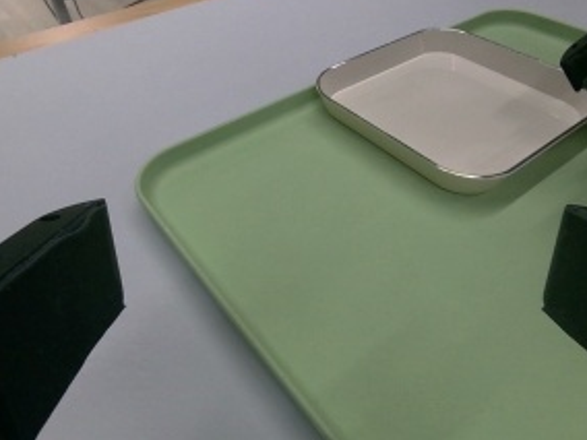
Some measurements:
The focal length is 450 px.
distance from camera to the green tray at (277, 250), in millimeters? ~233 mm.
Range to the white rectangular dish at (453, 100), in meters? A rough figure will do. ~0.32 m.
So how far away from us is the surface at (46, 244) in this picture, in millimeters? ~72 mm.
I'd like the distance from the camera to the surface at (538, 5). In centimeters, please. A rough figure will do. ~44 cm.
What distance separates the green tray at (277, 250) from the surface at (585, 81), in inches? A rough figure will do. ~7 in.
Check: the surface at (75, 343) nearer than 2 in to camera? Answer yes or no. No.
